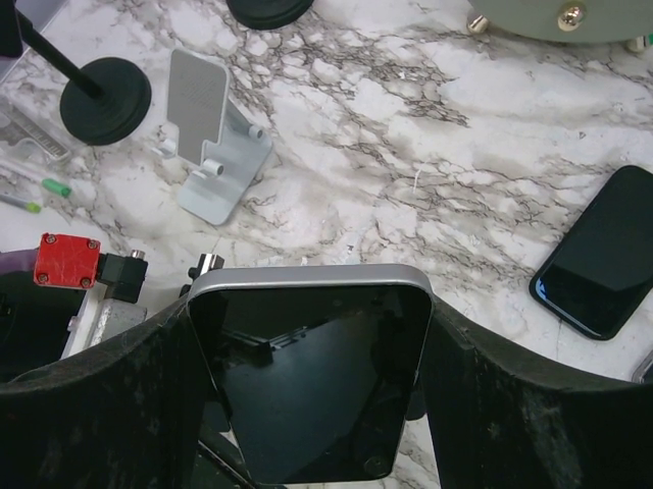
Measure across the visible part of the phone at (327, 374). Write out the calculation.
Real span ≈ 6.8 cm
Endpoints: (213, 378), (416, 372)
Span in pixels = √((416 - 213)² + (378 - 372)²) = 203 px
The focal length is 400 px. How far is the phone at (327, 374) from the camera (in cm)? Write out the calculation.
Depth = focal length × real span / span in pixels = 400 × 6.8 / 203 = 13.4 cm
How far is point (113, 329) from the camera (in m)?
0.132
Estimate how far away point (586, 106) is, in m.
0.382
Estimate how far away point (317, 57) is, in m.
0.446
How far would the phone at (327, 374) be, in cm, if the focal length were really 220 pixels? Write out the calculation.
Depth = focal length × real span / span in pixels = 220 × 6.8 / 203 = 7.4 cm
